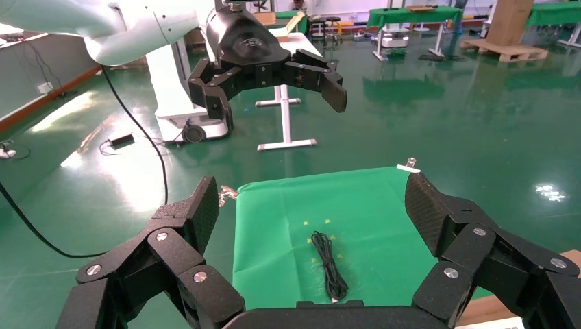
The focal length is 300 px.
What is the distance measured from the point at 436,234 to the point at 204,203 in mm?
96

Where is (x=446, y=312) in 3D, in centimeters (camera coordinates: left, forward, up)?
(-3.5, 6.8, -3.3)

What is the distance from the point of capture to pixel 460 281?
0.253ft

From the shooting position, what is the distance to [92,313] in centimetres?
7.2

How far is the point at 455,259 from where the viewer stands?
86mm

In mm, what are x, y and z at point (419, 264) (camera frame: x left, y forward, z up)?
(-302, 706, -229)

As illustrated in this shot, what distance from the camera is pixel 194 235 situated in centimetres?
11.4

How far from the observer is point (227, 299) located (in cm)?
7.5

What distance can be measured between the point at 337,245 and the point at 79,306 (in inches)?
28.41

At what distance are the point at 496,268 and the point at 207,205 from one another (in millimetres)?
110

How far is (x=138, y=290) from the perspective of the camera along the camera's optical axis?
94mm

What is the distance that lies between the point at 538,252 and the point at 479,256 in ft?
0.071

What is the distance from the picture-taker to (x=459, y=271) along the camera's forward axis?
0.264 ft

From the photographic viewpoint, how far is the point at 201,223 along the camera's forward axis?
12.2 cm

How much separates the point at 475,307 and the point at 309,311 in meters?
0.639

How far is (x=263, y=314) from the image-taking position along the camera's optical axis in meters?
0.067

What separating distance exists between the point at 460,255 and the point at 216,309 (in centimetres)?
7.0

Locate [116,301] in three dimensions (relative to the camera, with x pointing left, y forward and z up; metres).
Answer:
(0.051, 0.086, -0.039)
